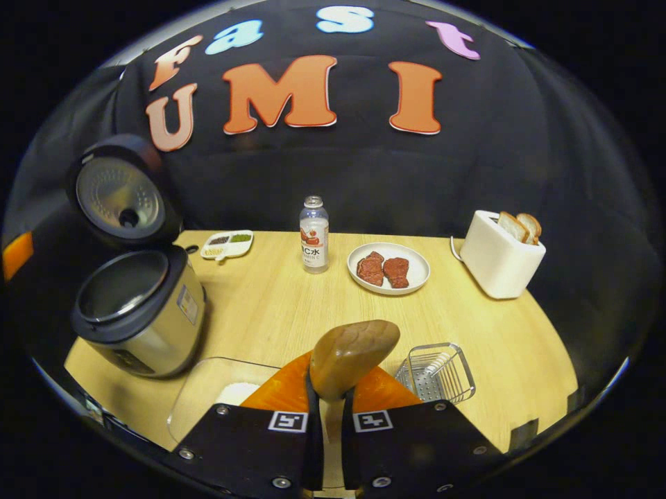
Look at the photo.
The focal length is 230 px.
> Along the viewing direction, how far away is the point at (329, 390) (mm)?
~86mm
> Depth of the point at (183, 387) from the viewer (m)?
~0.224m
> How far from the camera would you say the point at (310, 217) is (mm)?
~456mm
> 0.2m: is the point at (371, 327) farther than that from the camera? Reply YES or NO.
NO
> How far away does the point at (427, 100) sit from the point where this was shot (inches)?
~18.1in
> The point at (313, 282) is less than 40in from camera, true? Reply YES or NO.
YES
